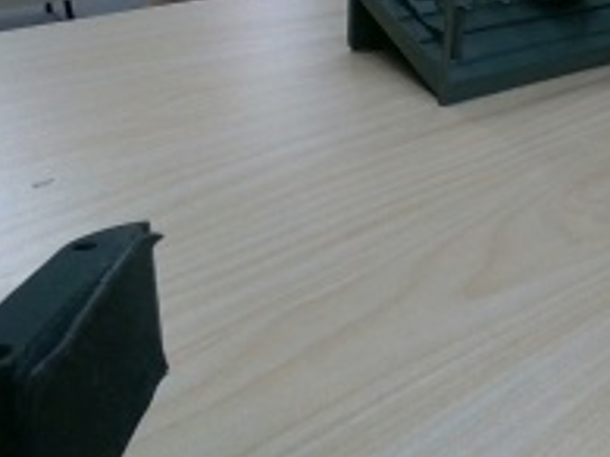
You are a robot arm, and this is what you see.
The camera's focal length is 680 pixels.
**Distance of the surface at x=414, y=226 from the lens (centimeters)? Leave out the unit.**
26.6

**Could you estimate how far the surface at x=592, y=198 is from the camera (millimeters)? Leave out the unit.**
284

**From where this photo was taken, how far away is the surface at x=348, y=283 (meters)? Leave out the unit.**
0.236

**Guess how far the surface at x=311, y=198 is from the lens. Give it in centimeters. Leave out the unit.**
28.4

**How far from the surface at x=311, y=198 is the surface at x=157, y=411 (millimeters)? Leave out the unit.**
121

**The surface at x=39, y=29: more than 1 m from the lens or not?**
no

